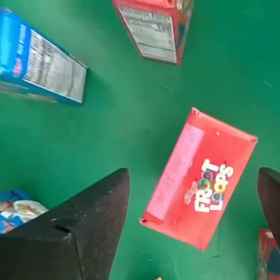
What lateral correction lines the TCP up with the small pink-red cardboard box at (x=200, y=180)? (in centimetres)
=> right by 0.3
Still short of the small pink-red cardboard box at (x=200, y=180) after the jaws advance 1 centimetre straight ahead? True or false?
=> true
